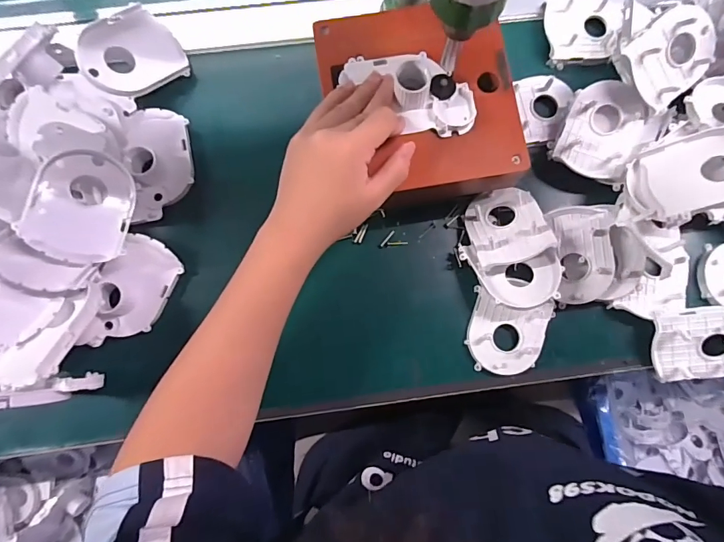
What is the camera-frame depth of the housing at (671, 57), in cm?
36.4
